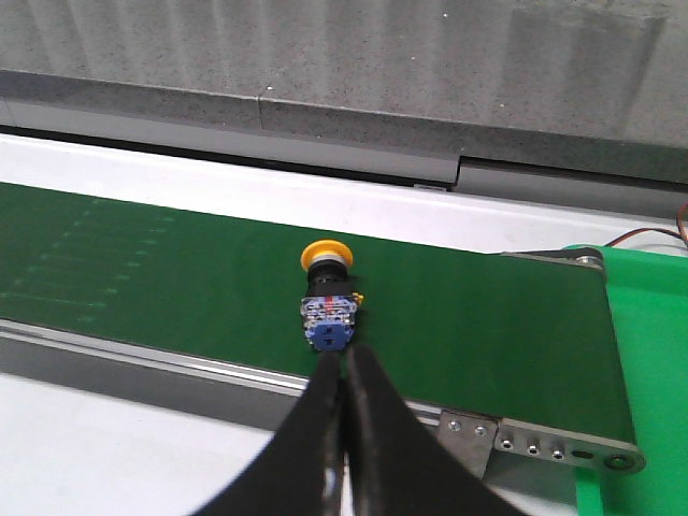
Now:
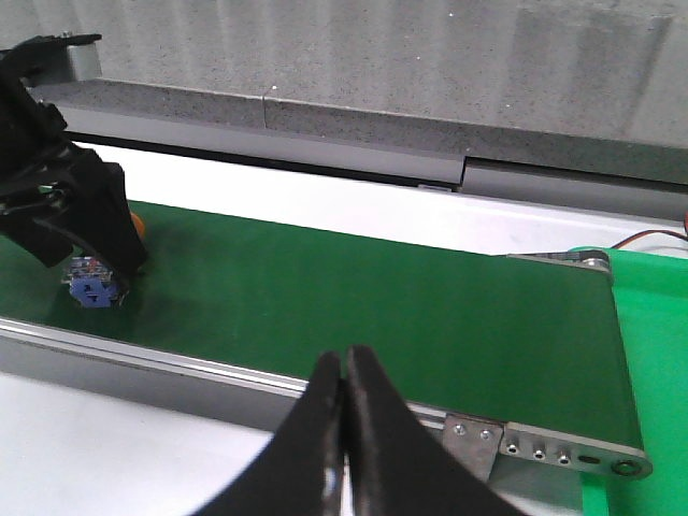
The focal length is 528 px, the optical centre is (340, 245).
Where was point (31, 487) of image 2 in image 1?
[30, 486]
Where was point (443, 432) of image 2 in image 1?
[438, 429]
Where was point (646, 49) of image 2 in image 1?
[639, 49]
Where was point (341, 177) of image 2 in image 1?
[337, 177]
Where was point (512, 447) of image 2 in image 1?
[506, 443]
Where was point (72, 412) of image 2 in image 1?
[70, 411]
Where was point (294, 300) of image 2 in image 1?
[290, 299]
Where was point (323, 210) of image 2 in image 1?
[319, 209]
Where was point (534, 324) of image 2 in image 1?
[528, 321]
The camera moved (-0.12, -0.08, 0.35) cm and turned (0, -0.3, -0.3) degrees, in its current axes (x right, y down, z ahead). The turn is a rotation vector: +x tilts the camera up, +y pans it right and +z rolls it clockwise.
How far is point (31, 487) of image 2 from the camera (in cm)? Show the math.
In image 1: (30, 486)
Lens distortion: small
With the camera's turn undone = (30, 486) rotated by (0, 0.3, 0.3) degrees = (32, 484)
Parallax in y = 484 − 487 = -3 px, too small to triangulate
Depth by eye ≈ 35.7 cm
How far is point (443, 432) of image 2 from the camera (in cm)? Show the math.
In image 1: (438, 429)
Lens distortion: small
With the camera's turn undone = (438, 429) rotated by (0, 0.3, 0.3) degrees = (440, 430)
Parallax in x = 440 − 443 = -3 px, too small to triangulate
Depth by eye ≈ 32.9 cm
